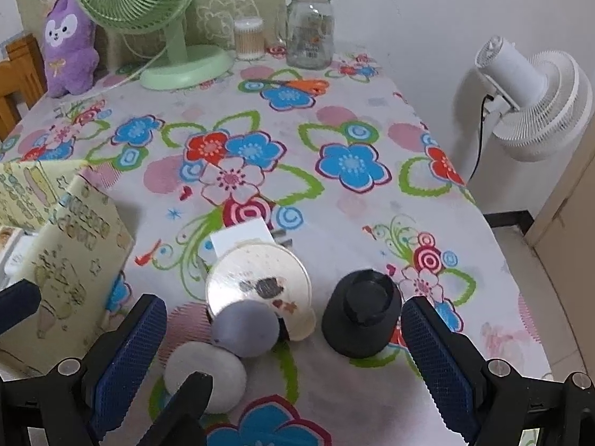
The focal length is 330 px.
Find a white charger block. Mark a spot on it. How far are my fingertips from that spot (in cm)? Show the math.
Where the fingertips would meet: pixel (285, 301), depth ≈ 12.9 cm
White charger block: pixel (239, 241), depth ≈ 23.3 cm
Ahead = object depth - fingertip depth = 23.3 - 12.9 = 10.4 cm
Right of the fingertips ≈ -3.2 cm
Down from the fingertips ≈ -1.4 cm
Total distance = sqrt(ahead^2 + right^2 + down^2) = sqrt(10.4^2 + (-3.2)^2 + (-1.4)^2) = 11.0 cm
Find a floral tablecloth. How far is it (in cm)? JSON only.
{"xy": [354, 161], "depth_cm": 34.9}
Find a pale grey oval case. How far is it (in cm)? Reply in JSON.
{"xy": [226, 382], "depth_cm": 18.1}
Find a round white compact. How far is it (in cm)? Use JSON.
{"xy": [258, 279], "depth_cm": 22.3}
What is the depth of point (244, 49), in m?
0.550
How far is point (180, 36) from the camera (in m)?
0.485
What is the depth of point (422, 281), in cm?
24.5
